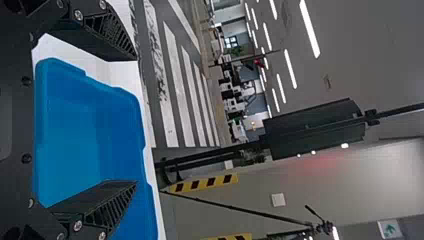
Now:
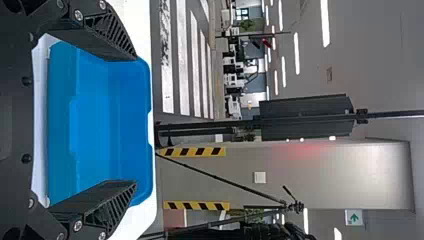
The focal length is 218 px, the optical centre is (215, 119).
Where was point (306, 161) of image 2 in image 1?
[323, 174]
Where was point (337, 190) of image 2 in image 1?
[364, 201]
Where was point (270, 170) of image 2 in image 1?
[288, 190]
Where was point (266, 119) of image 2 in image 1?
[273, 137]
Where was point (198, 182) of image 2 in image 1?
[214, 215]
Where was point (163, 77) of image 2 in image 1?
[163, 112]
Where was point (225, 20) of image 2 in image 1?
[216, 50]
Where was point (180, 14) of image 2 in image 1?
[171, 50]
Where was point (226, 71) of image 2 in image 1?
[225, 97]
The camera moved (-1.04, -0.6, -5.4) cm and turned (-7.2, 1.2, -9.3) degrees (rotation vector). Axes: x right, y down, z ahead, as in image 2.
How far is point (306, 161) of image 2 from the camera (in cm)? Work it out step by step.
In image 1: (323, 174)
Lens distortion: small
Without the rotation = (323, 174) rotated by (7.2, -1.2, 9.3) degrees = (307, 161)
Disparity in x = 307 - 306 = 1 px, too small to triangulate
Estimated depth ~ 236.9 cm
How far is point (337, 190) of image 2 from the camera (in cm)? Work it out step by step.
In image 1: (364, 201)
Lens distortion: small
Without the rotation = (364, 201) rotated by (7.2, -1.2, 9.3) degrees = (339, 191)
Disparity in x = 339 - 337 = 2 px, too small to triangulate
Estimated depth ~ 230.5 cm
